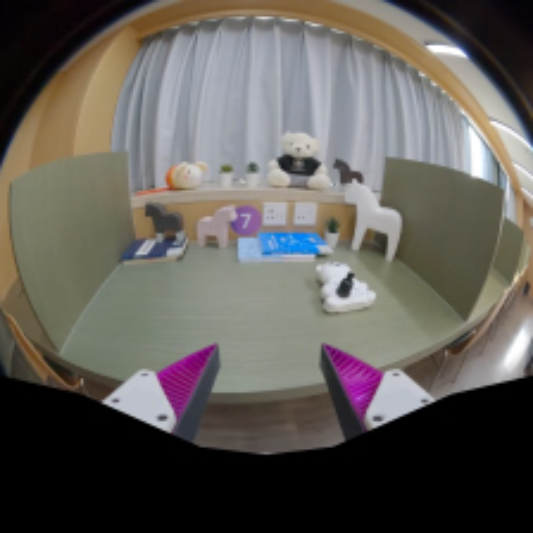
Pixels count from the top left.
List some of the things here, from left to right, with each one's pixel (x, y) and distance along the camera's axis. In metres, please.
1. dark blue book: [146, 251]; 0.635 m
2. black horse figurine: [162, 222]; 0.653 m
3. orange and white plush toy: [184, 174]; 0.692 m
4. white horse figurine: [217, 224]; 0.681 m
5. small potted plant: [224, 172]; 0.784 m
6. purple round number sign: [248, 220]; 0.757 m
7. blue book: [248, 248]; 0.689 m
8. small potted plant: [253, 170]; 0.761 m
9. blue book: [272, 243]; 0.698 m
10. white power outlet: [274, 212]; 0.753 m
11. white plush bear: [298, 167]; 0.752 m
12. white power outlet: [305, 212]; 0.764 m
13. small potted plant: [331, 234]; 0.750 m
14. white teddy bear: [331, 274]; 0.489 m
15. black horse figurine: [346, 174]; 0.776 m
16. white horse figurine: [370, 212]; 0.665 m

